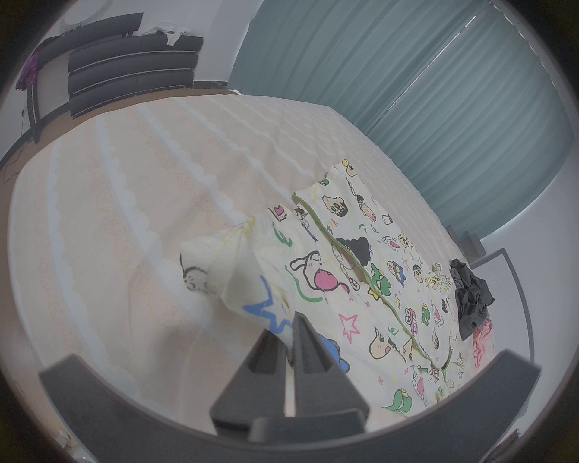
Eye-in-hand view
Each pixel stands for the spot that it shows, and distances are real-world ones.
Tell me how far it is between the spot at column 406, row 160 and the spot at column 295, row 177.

56.8 inches

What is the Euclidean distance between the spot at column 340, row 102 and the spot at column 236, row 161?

57.7 inches

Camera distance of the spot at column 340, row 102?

42.4 inches

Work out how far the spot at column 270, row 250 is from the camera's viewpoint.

4.8 inches

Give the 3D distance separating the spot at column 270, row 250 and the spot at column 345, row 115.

60.5 inches

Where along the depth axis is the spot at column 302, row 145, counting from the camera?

12.0 inches

